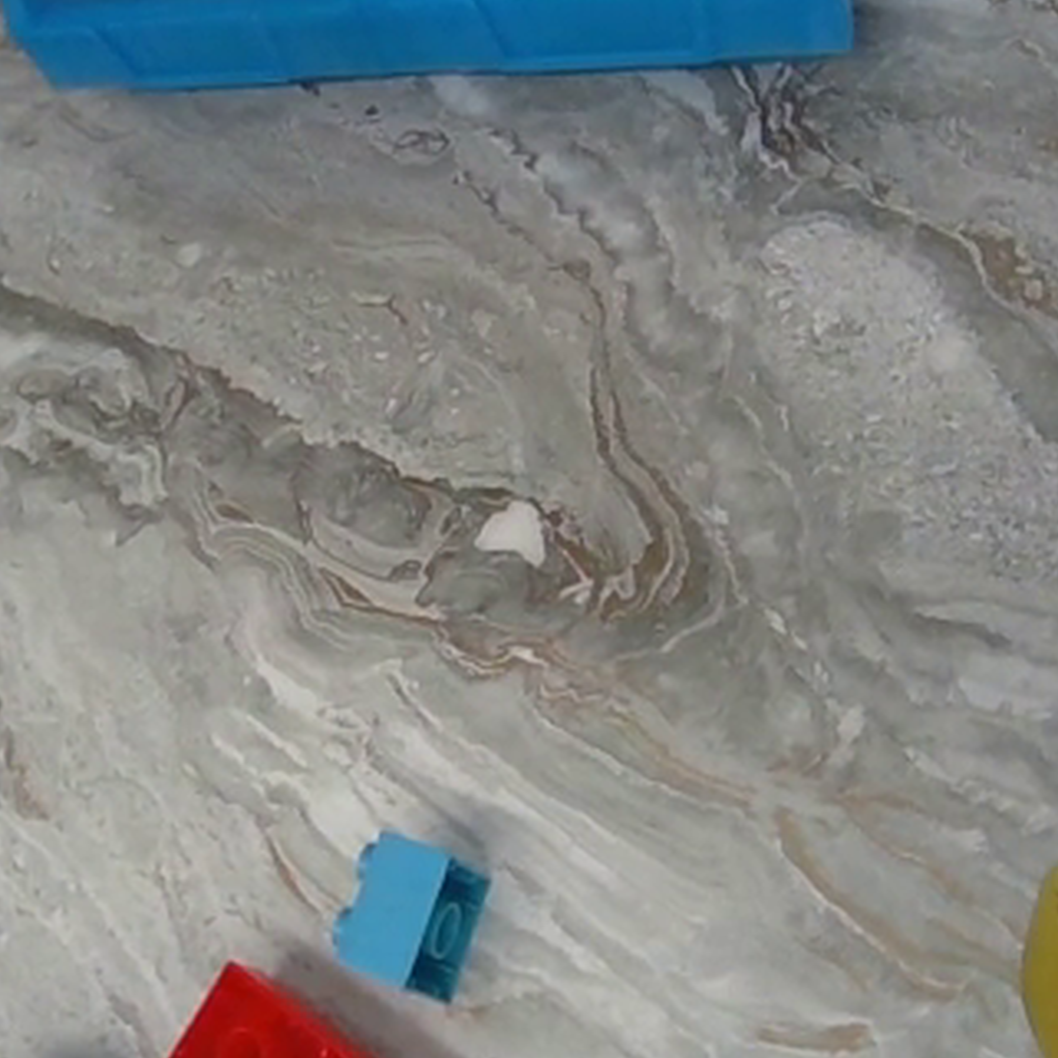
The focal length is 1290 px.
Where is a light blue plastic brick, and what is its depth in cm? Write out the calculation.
Pixel: (403, 931)
Endpoints: (386, 983), (436, 847)
Size in pixels = √((436 − 386)² + (983 − 847)²) = 145 px
Physical size ≈ 3.2 cm
Distance = focal length × physical size / size in pixels = 1290 × 3.2 / 145 = 28.5 cm
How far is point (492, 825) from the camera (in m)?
0.331
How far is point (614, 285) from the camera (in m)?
0.397
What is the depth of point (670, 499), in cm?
35.6
